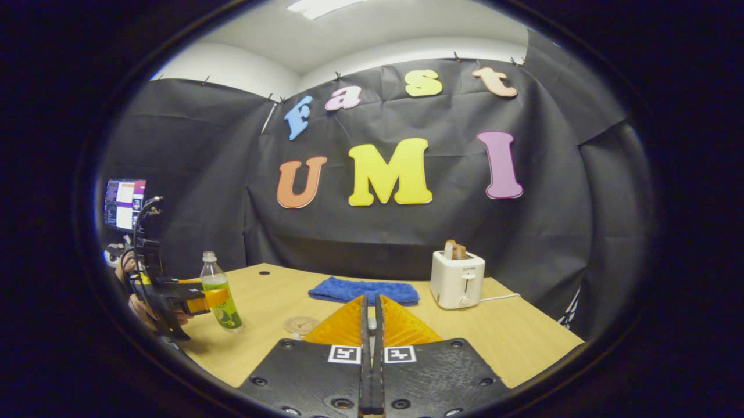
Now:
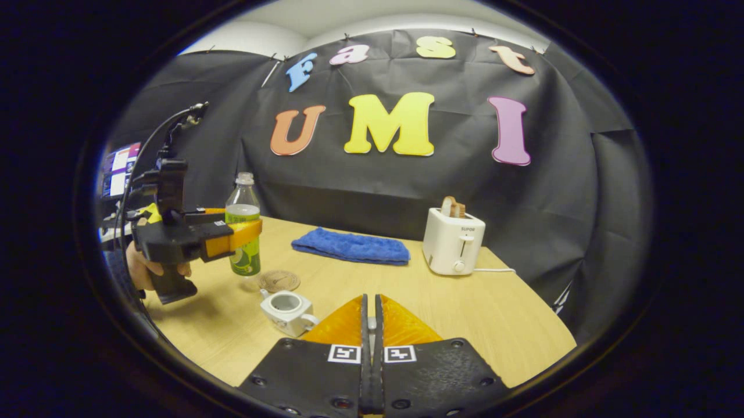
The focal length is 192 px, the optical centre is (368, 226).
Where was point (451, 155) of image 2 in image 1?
[448, 199]
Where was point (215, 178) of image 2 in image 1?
[224, 228]
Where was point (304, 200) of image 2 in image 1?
[315, 250]
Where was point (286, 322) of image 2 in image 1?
hidden
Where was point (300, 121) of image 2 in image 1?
[304, 173]
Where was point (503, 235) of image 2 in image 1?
[505, 264]
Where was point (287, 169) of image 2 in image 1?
[295, 222]
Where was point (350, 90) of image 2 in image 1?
[348, 139]
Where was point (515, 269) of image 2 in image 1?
[520, 292]
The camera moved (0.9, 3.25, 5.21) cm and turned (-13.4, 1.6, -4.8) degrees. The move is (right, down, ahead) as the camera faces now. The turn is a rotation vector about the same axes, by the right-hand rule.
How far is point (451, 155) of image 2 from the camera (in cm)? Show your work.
Same point in image 1: (448, 199)
Lens distortion: too large to triangulate
Depth by eye ≈ 53.2 cm
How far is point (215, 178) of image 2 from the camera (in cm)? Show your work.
Same point in image 1: (224, 228)
Lens distortion: too large to triangulate
Depth by eye ≈ 83.2 cm
